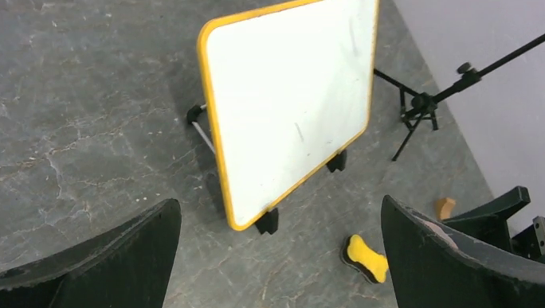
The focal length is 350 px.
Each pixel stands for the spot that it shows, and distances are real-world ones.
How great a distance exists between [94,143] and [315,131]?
24.1 cm

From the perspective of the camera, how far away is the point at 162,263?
126mm

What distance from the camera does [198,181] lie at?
384 millimetres

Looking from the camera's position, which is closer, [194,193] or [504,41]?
[194,193]

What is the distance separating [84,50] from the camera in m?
0.374

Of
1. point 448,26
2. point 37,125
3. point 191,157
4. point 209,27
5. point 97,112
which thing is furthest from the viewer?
point 448,26

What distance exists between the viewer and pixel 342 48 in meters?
0.416

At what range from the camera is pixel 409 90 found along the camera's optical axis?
0.626 m

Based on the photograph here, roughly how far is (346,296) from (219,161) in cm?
25.2

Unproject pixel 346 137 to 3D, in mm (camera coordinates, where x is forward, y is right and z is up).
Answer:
(493, 106, 24)

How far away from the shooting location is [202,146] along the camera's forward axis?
0.404 metres

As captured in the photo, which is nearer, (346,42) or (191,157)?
(191,157)

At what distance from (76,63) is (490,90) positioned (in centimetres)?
77.3

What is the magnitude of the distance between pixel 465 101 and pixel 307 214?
1.812 ft

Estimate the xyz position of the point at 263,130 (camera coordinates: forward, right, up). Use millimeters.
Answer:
(344, -9, 23)

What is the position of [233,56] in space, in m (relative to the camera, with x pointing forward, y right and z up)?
(0.289, -0.032, 0.081)

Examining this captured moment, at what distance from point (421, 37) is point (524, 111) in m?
0.293

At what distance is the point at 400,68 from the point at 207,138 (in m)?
0.501

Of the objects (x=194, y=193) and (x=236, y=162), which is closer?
(x=236, y=162)

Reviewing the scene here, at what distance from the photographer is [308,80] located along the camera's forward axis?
38.1 cm

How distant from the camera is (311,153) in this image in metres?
0.430

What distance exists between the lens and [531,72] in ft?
2.199

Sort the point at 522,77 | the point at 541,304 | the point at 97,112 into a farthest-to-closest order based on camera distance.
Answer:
1. the point at 522,77
2. the point at 97,112
3. the point at 541,304
